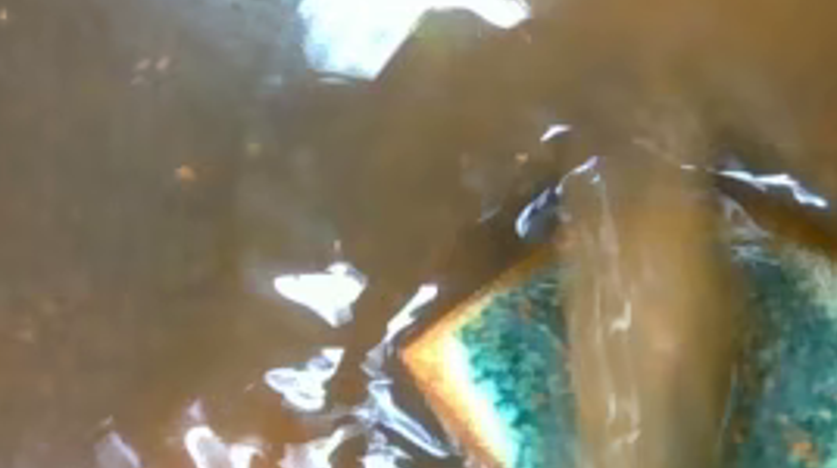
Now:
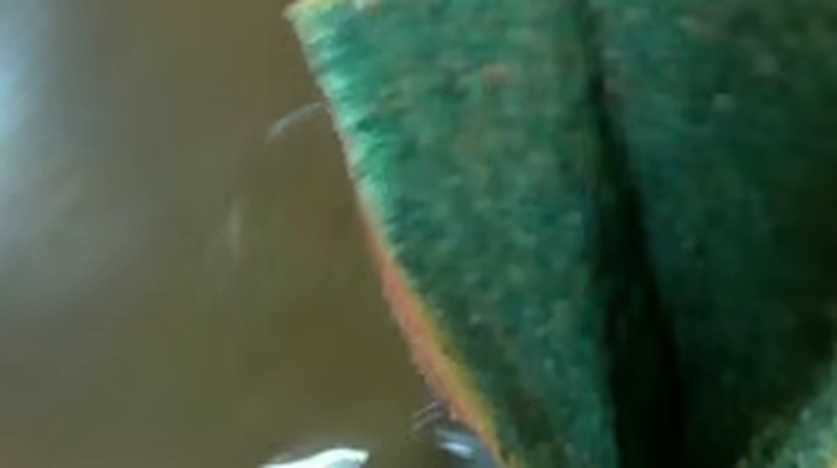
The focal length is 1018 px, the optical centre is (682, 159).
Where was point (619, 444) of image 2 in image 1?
on the gripper
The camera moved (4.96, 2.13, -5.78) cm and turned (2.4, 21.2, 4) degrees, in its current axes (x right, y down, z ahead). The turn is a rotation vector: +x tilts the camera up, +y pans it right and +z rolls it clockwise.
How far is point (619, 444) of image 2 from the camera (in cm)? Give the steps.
Same point in image 1: it moves with the camera, so can't triangulate
Depth by eye ≈ 7.2 cm
